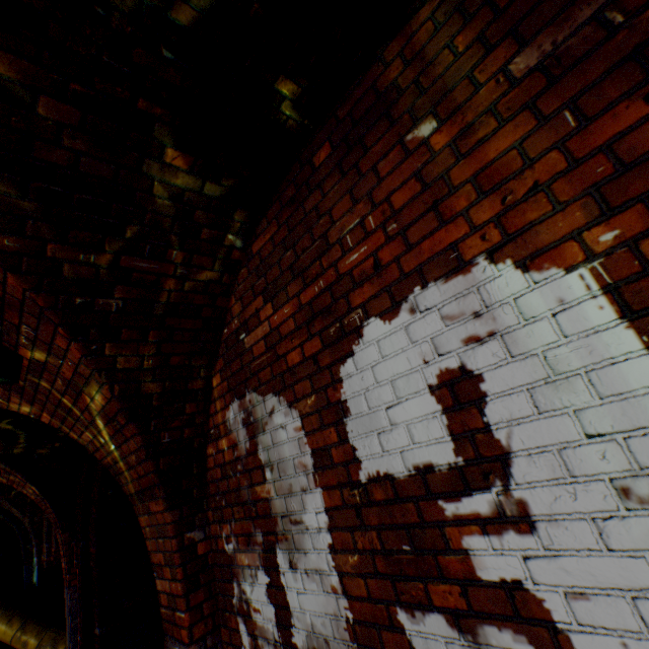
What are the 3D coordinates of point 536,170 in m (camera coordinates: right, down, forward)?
(0.67, -0.49, 1.03)

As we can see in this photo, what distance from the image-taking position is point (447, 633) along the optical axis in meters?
1.16

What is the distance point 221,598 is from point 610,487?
253cm

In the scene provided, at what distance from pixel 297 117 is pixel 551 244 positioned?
137 cm

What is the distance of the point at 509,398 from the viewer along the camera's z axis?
105 centimetres

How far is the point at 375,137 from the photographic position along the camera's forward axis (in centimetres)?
149

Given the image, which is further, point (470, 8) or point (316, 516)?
point (316, 516)

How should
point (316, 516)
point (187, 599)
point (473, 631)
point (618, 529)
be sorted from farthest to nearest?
1. point (187, 599)
2. point (316, 516)
3. point (473, 631)
4. point (618, 529)

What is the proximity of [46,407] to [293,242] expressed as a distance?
2.59 meters

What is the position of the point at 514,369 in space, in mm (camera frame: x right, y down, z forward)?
(613, 146, 1047)

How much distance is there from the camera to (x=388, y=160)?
4.71 ft

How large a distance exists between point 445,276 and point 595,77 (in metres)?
0.69

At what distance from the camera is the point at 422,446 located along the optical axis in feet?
4.13

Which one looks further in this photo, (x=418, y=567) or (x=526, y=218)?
(x=418, y=567)

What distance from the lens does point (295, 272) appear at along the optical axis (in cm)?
186

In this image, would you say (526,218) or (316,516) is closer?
(526,218)

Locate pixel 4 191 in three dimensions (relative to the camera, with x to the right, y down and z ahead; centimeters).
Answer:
(-138, -58, 140)

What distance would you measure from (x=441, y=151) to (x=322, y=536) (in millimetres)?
1822

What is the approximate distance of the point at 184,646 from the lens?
2186 mm

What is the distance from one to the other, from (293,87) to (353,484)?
188cm

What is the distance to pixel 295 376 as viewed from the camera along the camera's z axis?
1819 millimetres

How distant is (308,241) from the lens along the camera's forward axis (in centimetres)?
179

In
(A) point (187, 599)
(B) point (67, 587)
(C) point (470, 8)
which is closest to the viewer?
(C) point (470, 8)
